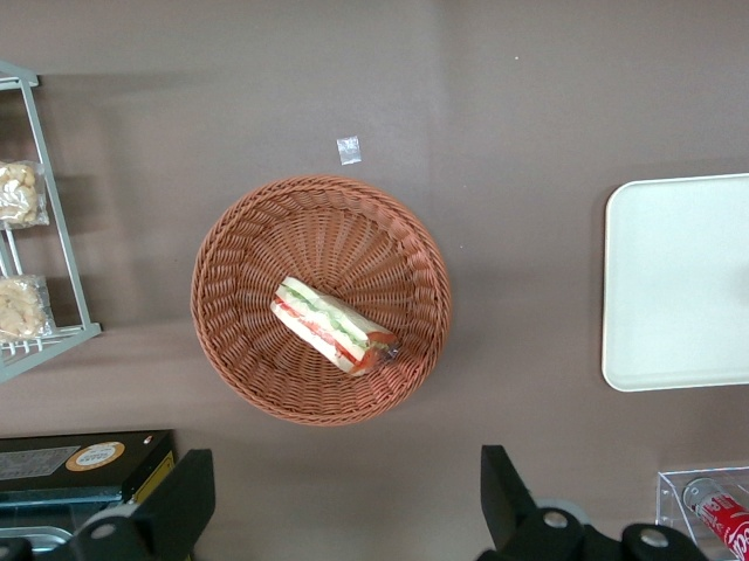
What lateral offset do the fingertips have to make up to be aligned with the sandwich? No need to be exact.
About 32 millimetres to the left.
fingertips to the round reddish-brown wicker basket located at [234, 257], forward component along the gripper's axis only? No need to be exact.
Looks like 384 millimetres.
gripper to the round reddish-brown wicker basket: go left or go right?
left
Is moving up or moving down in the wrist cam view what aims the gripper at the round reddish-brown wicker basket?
Looks like up.
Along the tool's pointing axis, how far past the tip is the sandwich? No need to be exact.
About 307 millimetres.
